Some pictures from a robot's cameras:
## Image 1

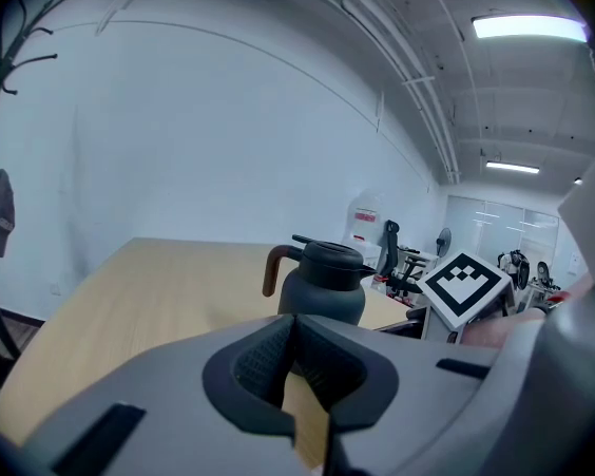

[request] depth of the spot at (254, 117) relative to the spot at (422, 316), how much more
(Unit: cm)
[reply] 76.6 cm, approximately.
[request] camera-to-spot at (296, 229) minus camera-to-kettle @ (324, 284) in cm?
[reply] Close to 104.0 cm.
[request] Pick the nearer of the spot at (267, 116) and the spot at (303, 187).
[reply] That's the spot at (267, 116).
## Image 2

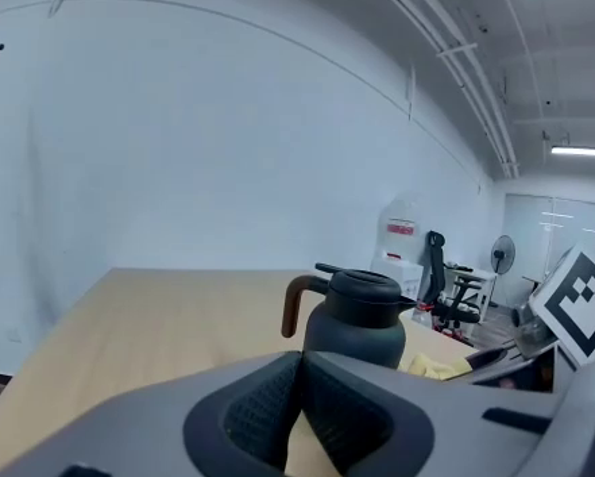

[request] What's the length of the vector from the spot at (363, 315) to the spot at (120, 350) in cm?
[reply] Roughly 46.8 cm in a straight line.
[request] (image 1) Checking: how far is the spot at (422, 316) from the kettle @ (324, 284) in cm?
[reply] Looks like 12.6 cm.
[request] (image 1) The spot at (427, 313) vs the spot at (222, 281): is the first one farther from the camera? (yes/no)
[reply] no
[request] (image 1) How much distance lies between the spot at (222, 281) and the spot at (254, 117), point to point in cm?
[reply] Somewhere around 101.8 cm.
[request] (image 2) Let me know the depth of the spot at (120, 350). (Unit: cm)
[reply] I'd estimate 30.7 cm.
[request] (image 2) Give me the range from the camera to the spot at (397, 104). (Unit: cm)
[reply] 153.0 cm or so.
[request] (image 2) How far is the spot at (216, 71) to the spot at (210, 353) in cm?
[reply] They're about 124.8 cm apart.
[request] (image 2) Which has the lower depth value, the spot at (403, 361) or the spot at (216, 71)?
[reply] Going with the spot at (403, 361).
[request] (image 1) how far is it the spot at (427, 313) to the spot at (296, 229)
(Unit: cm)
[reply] Around 116.1 cm.
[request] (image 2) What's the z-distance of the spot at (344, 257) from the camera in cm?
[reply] The depth is 140.7 cm.
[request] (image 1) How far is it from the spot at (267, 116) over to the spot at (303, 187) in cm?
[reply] Close to 57.5 cm.
